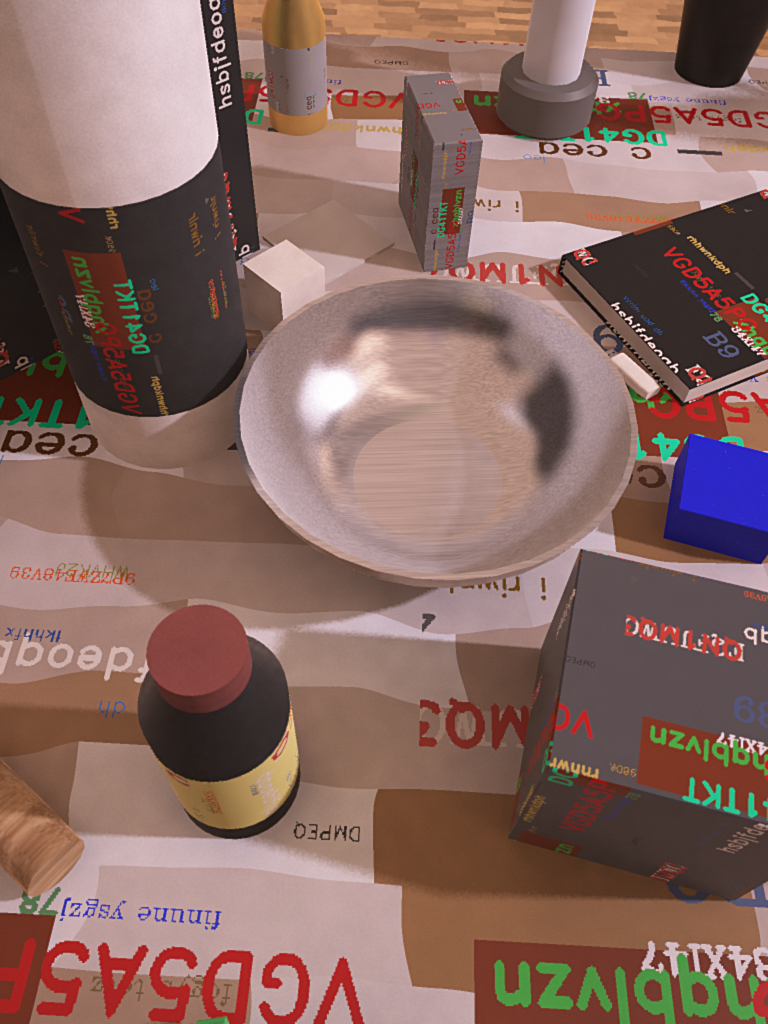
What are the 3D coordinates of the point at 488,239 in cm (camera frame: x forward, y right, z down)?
(55.8, 6.8, -17.7)

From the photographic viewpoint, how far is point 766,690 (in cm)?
29.0

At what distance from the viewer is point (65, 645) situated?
384 millimetres

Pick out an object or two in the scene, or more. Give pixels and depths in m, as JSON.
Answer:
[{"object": "plug", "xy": [634, 375], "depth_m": 0.481}]

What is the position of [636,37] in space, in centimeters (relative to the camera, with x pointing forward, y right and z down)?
(196.0, 57.5, -108.1)

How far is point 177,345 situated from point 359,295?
0.110 m

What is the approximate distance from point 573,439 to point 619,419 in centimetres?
3.1

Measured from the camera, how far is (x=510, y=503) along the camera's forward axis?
1.409ft

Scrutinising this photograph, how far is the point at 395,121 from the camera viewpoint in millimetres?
635

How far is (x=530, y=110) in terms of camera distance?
60.8 cm

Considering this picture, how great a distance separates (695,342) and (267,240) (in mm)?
269

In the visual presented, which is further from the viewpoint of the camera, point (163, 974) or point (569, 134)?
point (569, 134)

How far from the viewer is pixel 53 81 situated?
0.278 meters

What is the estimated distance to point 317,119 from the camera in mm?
617

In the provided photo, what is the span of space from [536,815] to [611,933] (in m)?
0.058

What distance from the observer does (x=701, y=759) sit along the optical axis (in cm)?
27.5

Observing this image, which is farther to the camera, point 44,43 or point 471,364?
point 471,364

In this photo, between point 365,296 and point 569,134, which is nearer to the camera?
point 365,296
